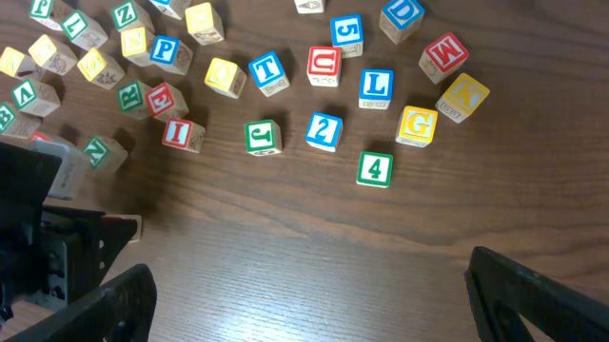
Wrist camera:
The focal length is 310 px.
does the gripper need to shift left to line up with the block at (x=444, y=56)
No.
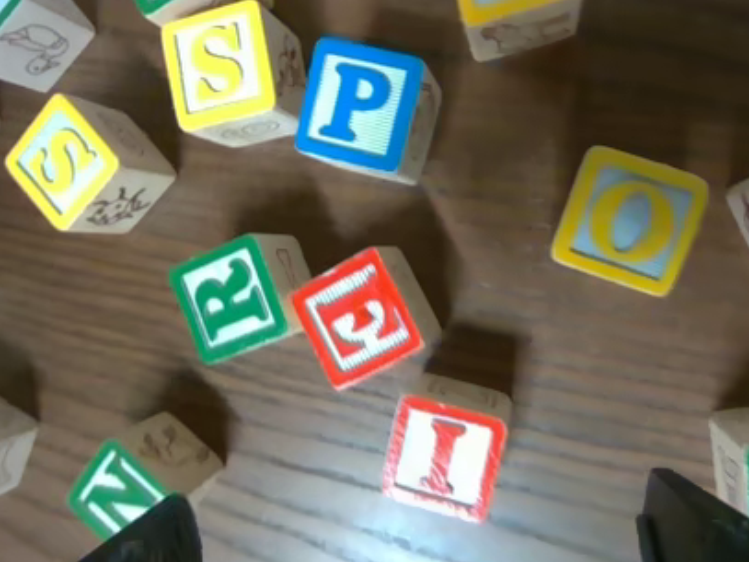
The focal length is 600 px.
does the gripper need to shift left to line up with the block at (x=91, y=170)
Yes.
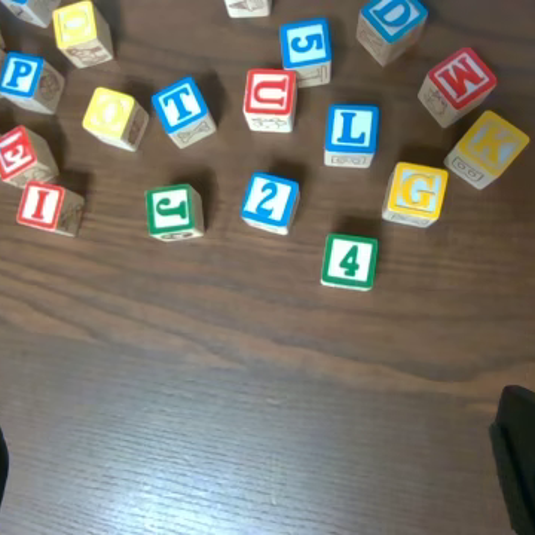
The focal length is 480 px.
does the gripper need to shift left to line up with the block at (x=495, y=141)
No.
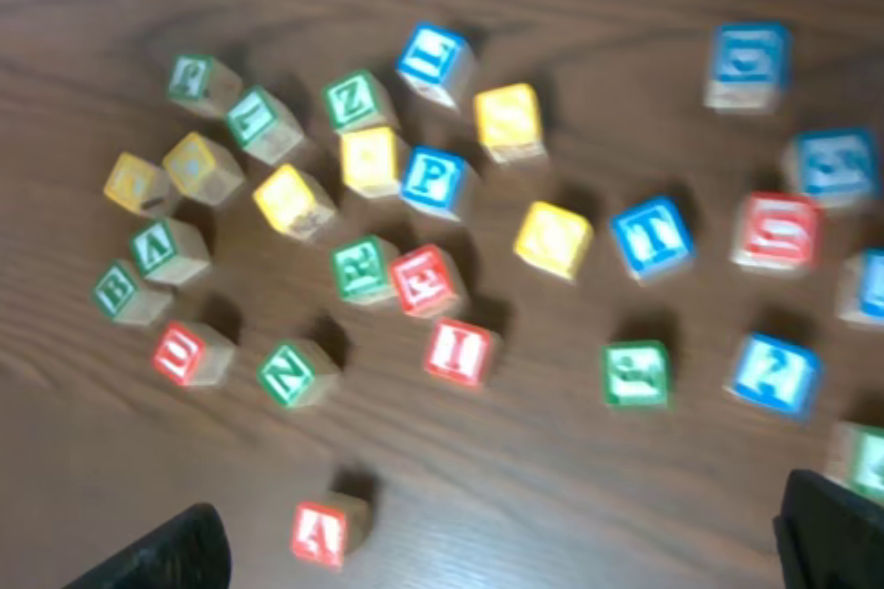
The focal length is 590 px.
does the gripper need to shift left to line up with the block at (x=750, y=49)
No.
